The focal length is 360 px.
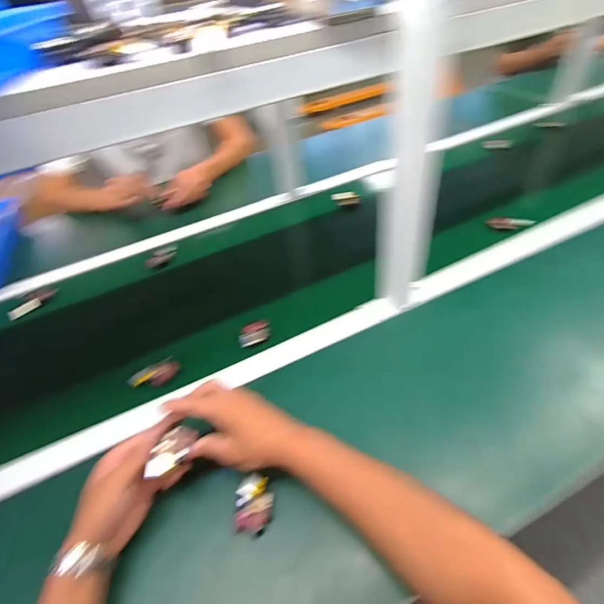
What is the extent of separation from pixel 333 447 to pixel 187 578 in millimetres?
196

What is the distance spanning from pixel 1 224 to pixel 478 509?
118.8cm

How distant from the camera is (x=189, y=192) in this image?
896 millimetres

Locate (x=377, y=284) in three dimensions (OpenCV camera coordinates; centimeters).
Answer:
(12.4, -3.3, 60.2)

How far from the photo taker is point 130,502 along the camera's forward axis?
407 mm

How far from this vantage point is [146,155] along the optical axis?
1037 millimetres

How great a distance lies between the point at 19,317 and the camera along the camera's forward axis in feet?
2.312

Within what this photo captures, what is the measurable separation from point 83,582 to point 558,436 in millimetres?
658

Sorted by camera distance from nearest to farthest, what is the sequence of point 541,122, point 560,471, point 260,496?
point 260,496 < point 560,471 < point 541,122

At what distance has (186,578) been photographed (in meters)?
0.398

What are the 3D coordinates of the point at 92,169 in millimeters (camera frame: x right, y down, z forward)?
(-613, -394, 1027)

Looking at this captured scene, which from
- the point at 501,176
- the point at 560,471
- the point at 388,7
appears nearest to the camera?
the point at 388,7

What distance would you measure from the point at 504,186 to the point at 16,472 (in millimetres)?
1287

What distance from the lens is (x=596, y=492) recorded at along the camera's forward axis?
0.938 meters

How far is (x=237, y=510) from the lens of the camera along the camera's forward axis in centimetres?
43.3

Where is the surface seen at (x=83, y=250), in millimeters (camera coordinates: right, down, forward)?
(-613, -150, 1005)

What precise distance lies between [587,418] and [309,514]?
1.493 ft

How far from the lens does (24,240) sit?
3.120 ft

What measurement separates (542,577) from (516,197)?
1.053 metres

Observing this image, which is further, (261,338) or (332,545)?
(261,338)

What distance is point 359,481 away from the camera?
385 millimetres

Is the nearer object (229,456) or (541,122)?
(229,456)

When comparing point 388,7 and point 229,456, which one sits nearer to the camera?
point 388,7
